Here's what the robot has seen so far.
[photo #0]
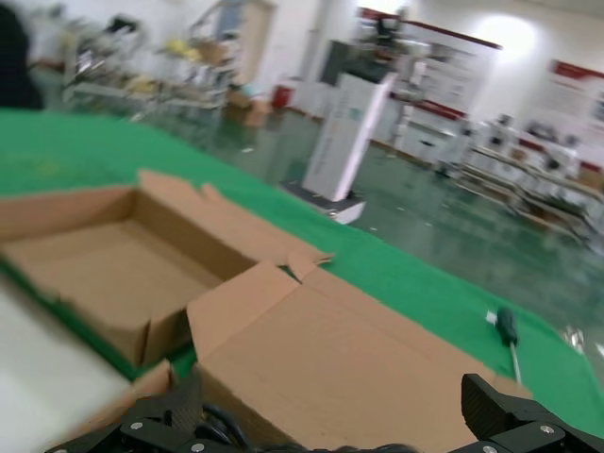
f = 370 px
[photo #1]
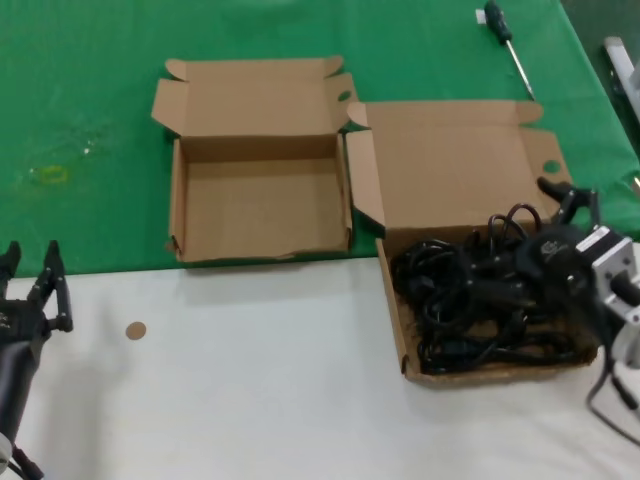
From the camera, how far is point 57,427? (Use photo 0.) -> That's 0.27 meters.
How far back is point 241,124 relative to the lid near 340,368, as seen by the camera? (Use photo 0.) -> Around 5.04 meters deeper.
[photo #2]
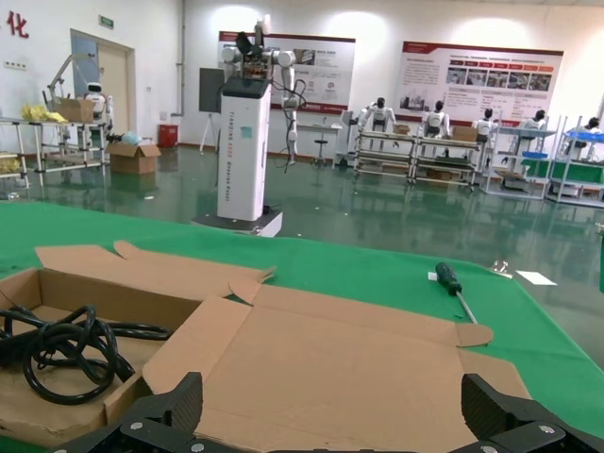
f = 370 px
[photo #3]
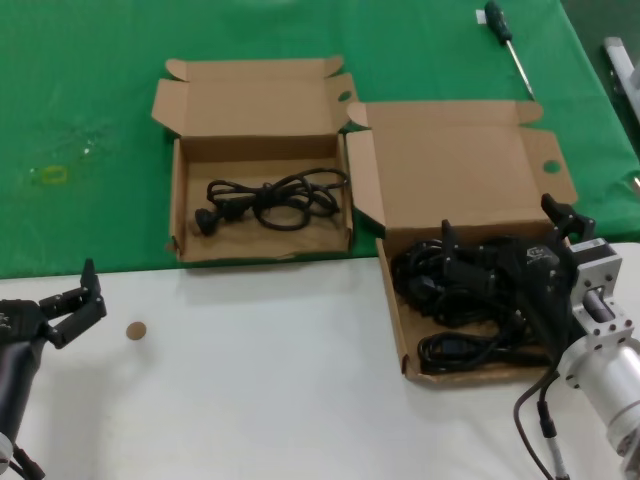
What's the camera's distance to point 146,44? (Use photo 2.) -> Maybe 6.24 meters.
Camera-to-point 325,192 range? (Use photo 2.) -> It's about 4.90 meters away.
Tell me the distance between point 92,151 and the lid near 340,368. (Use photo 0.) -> I'd say 0.67 meters.
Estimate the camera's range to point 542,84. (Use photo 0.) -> The camera is 5.66 meters from point 542,84.
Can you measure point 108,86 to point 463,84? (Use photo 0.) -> They're about 5.26 meters apart.
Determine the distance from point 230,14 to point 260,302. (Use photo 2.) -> It comes to 7.14 meters.
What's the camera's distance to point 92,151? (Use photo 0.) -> Point 92,151 sits about 0.74 meters away.
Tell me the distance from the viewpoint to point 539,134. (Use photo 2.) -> Roughly 5.50 meters from the viewpoint.
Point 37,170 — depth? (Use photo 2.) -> 4.28 meters, roughly.
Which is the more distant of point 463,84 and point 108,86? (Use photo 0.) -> Probably point 463,84.
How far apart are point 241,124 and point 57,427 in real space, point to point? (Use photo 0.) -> 5.43 meters or so.
